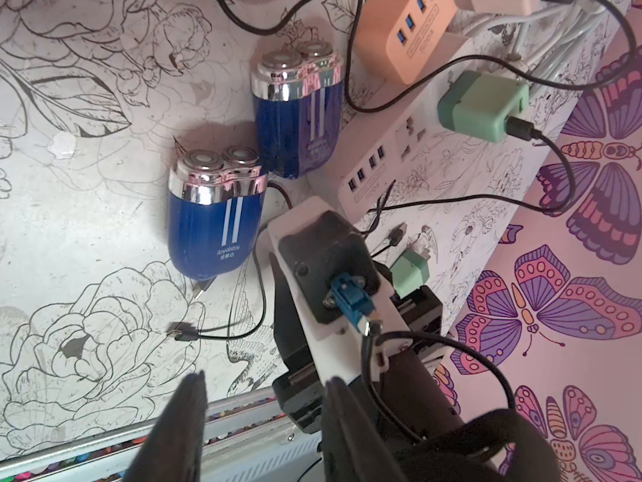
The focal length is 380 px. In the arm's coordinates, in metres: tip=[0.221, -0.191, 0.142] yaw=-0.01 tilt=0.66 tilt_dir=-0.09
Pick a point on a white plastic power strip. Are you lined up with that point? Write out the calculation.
White plastic power strip: pixel (379, 143)
Where the gripper would land, going straight down: (102, 181)
Error right in the picture ≈ 0.177 m
Error up in the picture ≈ -0.016 m (measured parallel to the ground, though from here the point appears above the landing spot)
Picture right, in the arm's axes = (cos(yaw), sin(yaw)) = (cos(-0.01), sin(-0.01)) = (1.000, -0.010)
Picture up, in the arm's axes = (-sin(yaw), cos(yaw)) = (0.010, 1.000)
Move = error right × picture right + error up × picture up = 0.177 × (1.000, -0.010) + (-0.016) × (0.010, 1.000) = (0.177, -0.018) m
Target = tip + move = (0.221, -0.191) + (0.177, -0.018) = (0.398, -0.209) m
Distance to move = √(0.177² + (-0.018)²) = 0.178 m
Lined up (within 0.02 m)? 0.178 ≥ 0.02, so no
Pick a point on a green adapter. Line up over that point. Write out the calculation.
Green adapter: pixel (483, 99)
Where the gripper would land, going straight down: (102, 181)
Error right in the picture ≈ 0.252 m
Error up in the picture ≈ 0.007 m
Picture right, in the arm's axes = (cos(yaw), sin(yaw)) = (cos(-0.01), sin(-0.01)) = (1.000, -0.010)
Picture up, in the arm's axes = (-sin(yaw), cos(yaw)) = (0.010, 1.000)
Move = error right × picture right + error up × picture up = 0.252 × (1.000, -0.010) + 0.007 × (0.010, 1.000) = (0.252, 0.004) m
Target = tip + move = (0.221, -0.191) + (0.252, 0.004) = (0.473, -0.187) m
Distance to move = √(0.252² + 0.004²) = 0.252 m
Lined up before moving (within 0.02 m)? 0.252 ≥ 0.02, so no
